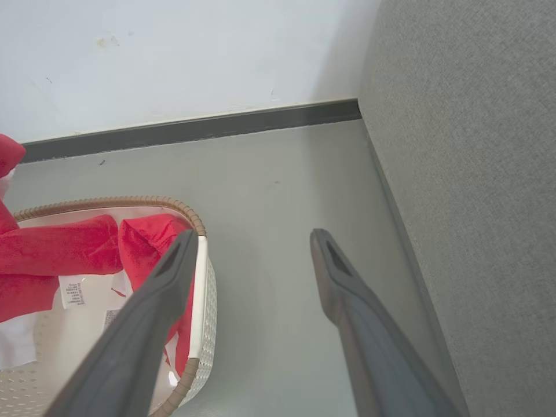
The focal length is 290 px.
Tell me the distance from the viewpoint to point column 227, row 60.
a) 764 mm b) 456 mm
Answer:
b
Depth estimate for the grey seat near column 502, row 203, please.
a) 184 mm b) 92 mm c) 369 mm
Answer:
a
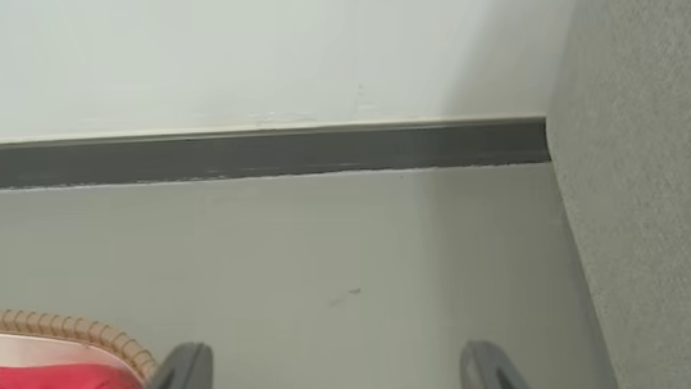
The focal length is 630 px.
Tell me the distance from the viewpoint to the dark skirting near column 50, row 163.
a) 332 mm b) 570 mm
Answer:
b
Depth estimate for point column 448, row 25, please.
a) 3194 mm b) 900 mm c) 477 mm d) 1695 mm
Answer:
c
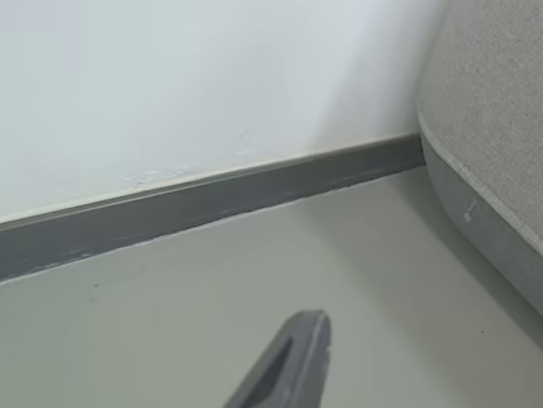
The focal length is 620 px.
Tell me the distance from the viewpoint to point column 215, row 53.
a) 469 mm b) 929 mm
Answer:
a
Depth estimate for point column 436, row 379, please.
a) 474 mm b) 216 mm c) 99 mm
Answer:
a
